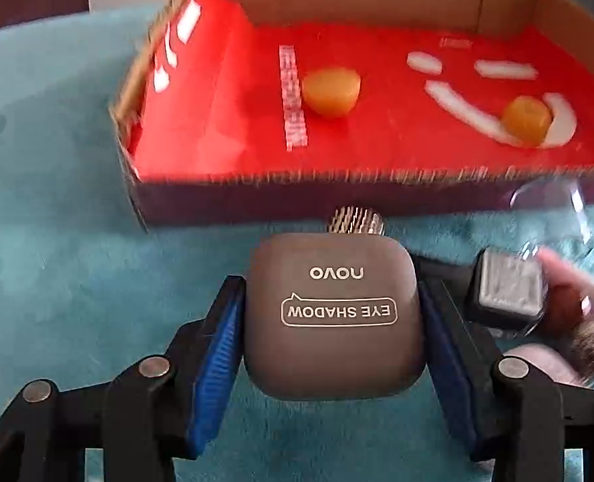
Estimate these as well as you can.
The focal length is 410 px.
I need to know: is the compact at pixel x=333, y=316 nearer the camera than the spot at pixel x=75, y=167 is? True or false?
True
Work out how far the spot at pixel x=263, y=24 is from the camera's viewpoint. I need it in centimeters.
35.8
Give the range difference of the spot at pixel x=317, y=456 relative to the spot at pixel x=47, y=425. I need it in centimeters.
7.0
